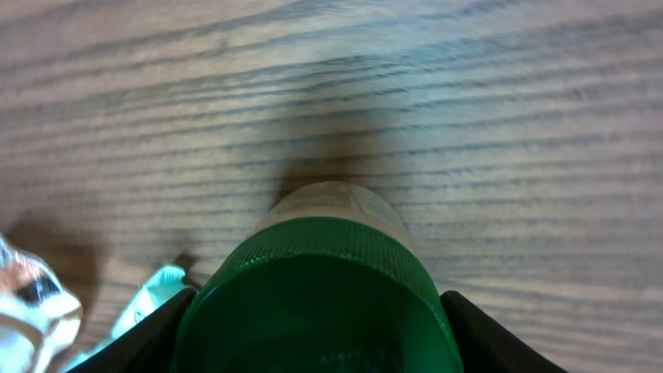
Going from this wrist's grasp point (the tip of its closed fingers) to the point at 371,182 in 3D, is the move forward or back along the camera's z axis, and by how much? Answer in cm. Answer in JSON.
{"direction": "forward", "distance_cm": 5.5}

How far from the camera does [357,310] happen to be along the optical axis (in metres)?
0.066

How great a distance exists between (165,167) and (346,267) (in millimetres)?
123

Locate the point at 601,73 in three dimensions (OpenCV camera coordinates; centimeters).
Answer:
(11.0, -4.5, 13.5)

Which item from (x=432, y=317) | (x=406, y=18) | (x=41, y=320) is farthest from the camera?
(x=41, y=320)

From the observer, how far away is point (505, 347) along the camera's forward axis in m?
0.066

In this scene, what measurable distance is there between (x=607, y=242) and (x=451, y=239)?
2.66 inches

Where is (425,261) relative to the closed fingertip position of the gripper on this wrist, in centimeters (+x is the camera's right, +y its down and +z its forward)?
(4.5, 0.0, 5.9)

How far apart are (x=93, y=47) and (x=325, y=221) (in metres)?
0.141

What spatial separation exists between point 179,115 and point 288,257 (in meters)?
0.114

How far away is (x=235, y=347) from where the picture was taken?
0.221 ft

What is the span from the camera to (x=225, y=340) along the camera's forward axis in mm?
67

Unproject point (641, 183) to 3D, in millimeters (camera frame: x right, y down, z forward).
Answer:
(132, -1, 141)

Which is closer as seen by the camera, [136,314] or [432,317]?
[432,317]

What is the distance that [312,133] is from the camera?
14.8cm

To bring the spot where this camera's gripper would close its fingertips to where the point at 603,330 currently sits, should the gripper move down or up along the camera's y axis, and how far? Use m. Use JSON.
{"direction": "down", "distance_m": 0.032}

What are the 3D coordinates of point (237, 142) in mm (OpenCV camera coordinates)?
(-41, -19, 151)

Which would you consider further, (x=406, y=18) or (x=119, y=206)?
(x=119, y=206)

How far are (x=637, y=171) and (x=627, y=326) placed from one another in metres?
0.072

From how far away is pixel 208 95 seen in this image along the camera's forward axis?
149 millimetres

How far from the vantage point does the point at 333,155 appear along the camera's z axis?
149mm

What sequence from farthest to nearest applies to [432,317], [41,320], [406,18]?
1. [41,320]
2. [406,18]
3. [432,317]

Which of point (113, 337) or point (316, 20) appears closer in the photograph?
point (316, 20)

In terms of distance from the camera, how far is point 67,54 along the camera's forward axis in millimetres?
150

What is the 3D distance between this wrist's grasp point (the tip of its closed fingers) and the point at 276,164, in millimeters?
76

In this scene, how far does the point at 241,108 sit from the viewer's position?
149mm
